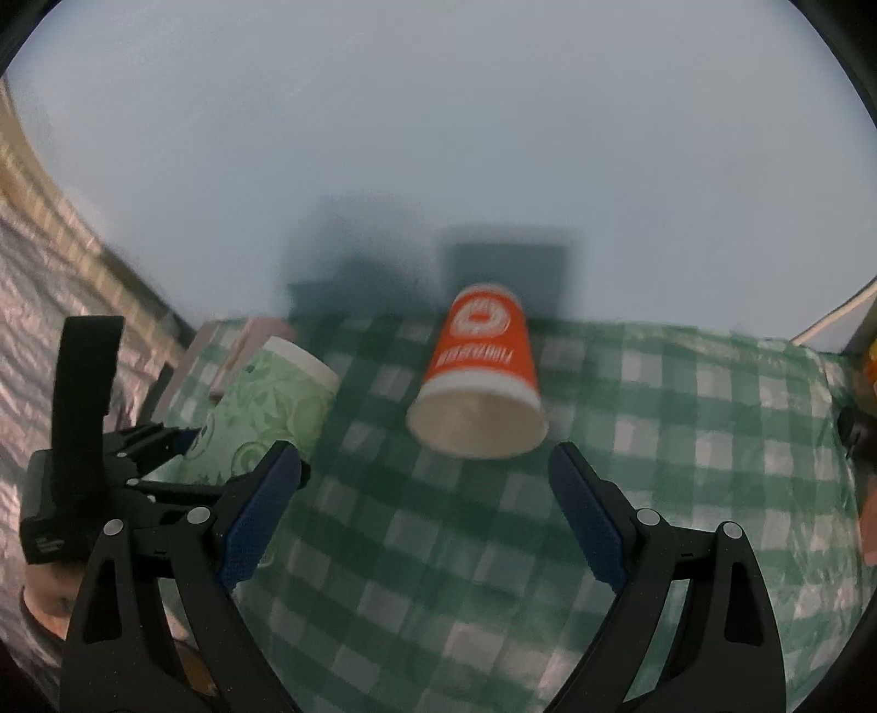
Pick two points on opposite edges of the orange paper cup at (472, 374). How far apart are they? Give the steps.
Real size: about 7.1 cm
Endpoints: (422, 385), (533, 362)
Apparent size = sqrt((533 - 422)^2 + (385 - 362)^2) = 113 px
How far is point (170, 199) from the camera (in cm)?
26.8
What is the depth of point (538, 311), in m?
0.279
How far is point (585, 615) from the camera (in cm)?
14.9
